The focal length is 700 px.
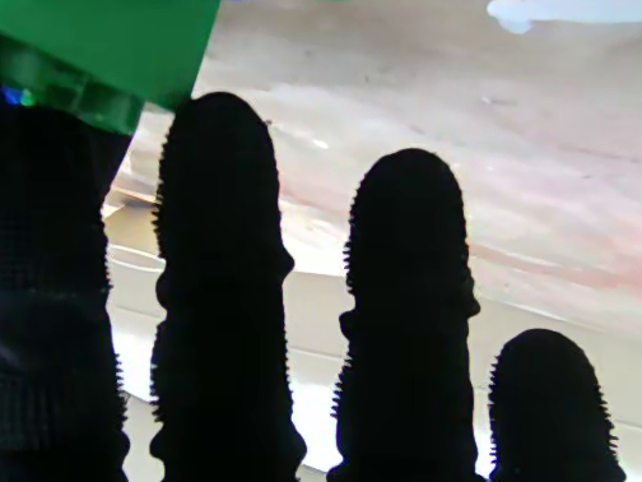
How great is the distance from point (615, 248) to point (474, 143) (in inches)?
3.37

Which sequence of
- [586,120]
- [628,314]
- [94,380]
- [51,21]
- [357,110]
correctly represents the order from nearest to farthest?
[51,21] → [94,380] → [586,120] → [357,110] → [628,314]

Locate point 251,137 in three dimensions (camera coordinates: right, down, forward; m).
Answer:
(-0.012, -0.018, 0.121)

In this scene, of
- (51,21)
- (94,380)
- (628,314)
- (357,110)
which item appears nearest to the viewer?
(51,21)

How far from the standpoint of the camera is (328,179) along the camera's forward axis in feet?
1.000

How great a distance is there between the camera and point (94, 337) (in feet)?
0.397

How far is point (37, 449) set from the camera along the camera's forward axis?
0.114 meters

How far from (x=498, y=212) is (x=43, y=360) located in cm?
19.1

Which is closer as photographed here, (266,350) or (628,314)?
(266,350)

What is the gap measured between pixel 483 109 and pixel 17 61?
11.9 cm

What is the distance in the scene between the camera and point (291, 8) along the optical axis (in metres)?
0.156

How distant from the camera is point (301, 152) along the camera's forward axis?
27.6 centimetres

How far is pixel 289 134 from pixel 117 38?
160 millimetres

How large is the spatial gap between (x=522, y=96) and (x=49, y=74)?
0.109 metres

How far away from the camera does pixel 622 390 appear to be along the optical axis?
1.315 ft

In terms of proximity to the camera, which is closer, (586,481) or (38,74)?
(38,74)

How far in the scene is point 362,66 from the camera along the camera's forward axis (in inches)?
6.98

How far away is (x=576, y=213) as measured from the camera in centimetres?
23.9

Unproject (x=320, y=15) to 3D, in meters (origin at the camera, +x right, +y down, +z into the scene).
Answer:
(-0.001, -0.049, 0.156)

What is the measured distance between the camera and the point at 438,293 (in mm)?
126

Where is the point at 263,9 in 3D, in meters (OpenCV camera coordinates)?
(-0.014, -0.053, 0.161)
